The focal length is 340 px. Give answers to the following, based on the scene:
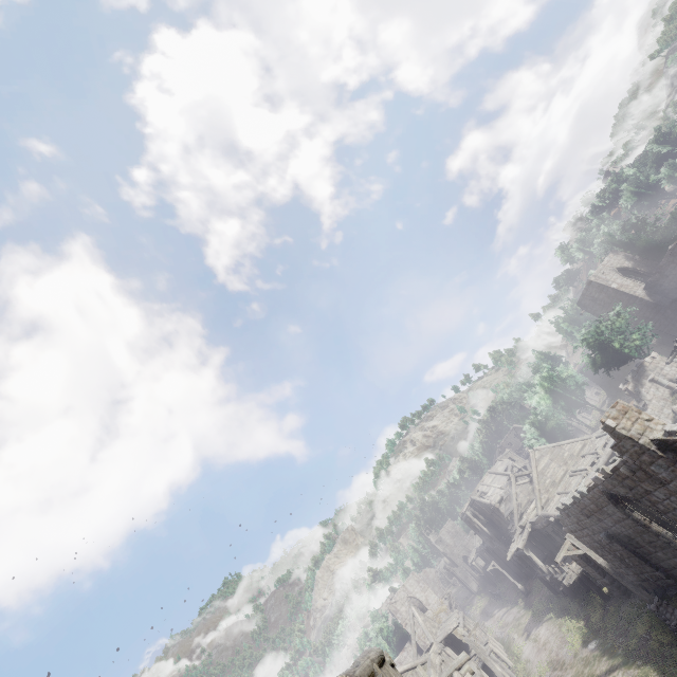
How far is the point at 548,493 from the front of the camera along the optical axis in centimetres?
2817

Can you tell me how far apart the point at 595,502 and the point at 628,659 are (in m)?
7.38

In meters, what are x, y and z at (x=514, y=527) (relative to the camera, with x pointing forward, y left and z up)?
(36.56, -19.02, -20.40)

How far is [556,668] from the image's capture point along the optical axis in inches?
860

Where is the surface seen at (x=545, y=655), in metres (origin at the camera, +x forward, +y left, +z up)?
(24.86, -15.19, -23.27)

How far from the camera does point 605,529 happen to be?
57.2 ft

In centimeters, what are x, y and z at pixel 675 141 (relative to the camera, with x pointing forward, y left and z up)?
(7988, -7950, 4655)

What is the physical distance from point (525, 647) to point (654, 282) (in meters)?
35.8

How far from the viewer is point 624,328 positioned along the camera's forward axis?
30.2 m

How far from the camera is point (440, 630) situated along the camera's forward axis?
3353 centimetres

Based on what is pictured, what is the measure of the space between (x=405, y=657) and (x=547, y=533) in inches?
1258

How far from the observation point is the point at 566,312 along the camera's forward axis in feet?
255

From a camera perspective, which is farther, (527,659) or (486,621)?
(486,621)

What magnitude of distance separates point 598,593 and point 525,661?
38.4ft

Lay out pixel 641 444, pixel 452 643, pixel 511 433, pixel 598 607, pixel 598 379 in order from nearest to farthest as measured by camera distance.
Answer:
pixel 641 444 → pixel 598 607 → pixel 452 643 → pixel 598 379 → pixel 511 433

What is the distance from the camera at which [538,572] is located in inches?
1199

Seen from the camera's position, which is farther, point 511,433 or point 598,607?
point 511,433

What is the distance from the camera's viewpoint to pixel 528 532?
99.7ft

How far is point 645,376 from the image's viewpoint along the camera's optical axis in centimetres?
2770

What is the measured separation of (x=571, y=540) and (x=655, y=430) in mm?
8026

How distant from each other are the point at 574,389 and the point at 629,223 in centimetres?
2044

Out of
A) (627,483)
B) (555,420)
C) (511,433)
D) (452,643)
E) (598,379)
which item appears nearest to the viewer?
(627,483)

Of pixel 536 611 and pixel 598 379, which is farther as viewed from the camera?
pixel 598 379
